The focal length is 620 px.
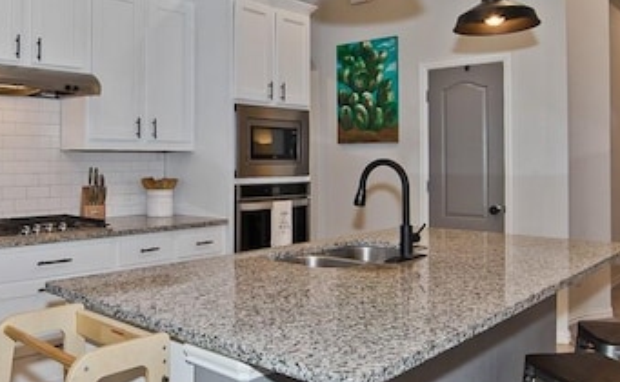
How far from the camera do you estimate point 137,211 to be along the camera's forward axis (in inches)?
171

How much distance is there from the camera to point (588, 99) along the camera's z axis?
217 inches

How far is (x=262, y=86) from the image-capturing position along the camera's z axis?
14.4 feet

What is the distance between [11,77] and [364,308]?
239cm

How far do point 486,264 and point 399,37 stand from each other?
137 inches

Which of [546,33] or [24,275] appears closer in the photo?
[24,275]

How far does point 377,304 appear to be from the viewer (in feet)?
5.81

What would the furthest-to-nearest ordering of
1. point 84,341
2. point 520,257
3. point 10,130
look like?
1. point 10,130
2. point 520,257
3. point 84,341

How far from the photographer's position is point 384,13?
565cm

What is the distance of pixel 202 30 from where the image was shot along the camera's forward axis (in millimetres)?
4270

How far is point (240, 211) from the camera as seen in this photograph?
4.21 metres

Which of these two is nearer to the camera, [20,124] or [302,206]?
[20,124]

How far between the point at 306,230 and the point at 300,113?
885mm

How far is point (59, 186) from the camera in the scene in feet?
12.7

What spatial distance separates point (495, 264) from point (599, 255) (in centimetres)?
51

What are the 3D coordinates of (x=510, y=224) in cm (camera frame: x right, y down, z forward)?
(153, 26, 512)

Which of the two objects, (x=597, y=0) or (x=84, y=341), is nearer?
(x=84, y=341)

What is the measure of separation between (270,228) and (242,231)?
0.27 metres

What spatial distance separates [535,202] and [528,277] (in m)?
3.00

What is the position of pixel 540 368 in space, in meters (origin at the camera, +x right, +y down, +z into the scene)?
(0.80, 0.63, 2.35)

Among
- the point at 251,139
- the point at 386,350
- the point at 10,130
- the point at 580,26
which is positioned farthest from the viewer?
the point at 580,26

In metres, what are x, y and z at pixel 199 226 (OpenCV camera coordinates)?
(-0.73, 0.23, 3.97)

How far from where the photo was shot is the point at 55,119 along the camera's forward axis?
12.5 feet
